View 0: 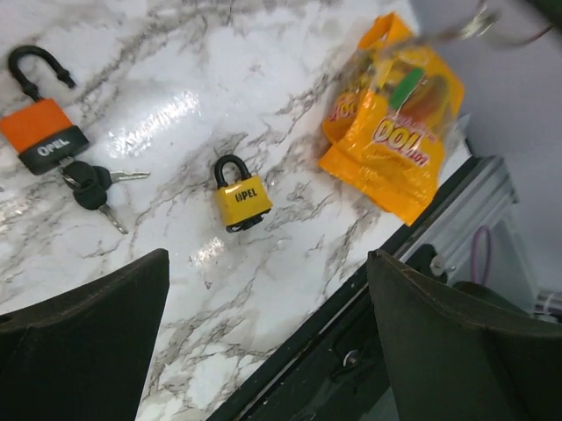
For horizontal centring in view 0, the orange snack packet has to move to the left.
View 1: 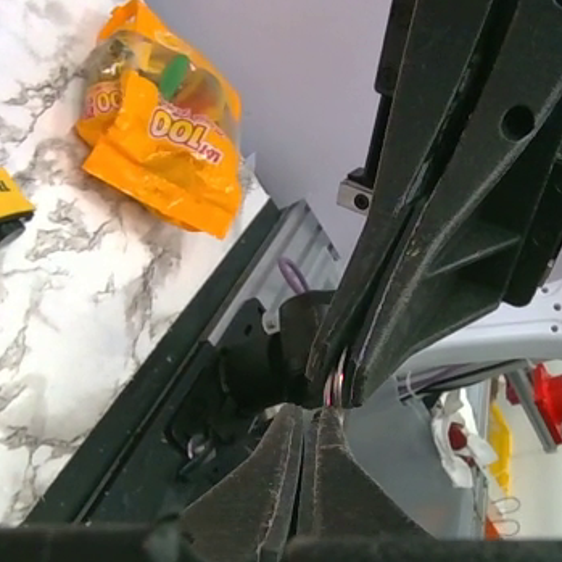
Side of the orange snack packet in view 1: left.
